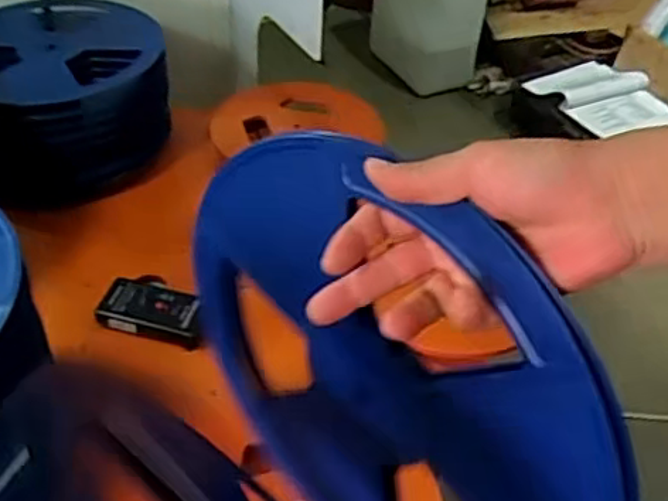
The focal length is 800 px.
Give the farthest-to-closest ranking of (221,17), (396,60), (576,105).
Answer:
(396,60), (576,105), (221,17)

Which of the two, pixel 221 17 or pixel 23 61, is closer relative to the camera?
pixel 23 61

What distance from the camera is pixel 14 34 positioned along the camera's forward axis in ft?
3.584

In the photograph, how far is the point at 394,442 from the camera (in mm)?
488

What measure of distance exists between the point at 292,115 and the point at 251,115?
0.208 feet

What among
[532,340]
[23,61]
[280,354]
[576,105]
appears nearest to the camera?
[532,340]

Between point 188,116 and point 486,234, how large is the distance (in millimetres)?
904

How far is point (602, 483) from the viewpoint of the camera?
388 millimetres

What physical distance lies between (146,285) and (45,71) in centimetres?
32.4

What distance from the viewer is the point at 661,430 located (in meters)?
1.461

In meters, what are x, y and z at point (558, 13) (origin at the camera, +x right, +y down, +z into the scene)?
(0.603, -0.637, 2.142)

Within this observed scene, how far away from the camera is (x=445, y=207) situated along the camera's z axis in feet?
1.232

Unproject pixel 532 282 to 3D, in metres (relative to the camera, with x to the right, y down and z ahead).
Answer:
(0.091, 0.015, 0.369)

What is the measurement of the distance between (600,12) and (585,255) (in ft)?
6.532

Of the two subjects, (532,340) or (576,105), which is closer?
(532,340)

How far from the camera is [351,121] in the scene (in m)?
1.290

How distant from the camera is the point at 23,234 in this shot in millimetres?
1044

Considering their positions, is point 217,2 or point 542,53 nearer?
point 217,2

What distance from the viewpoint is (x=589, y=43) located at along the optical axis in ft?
7.019

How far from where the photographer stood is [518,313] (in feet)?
1.247

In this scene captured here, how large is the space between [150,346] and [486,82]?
1452 mm

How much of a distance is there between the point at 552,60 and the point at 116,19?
1.332 meters

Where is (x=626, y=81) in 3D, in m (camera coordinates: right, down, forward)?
(0.704, -0.408, 1.928)
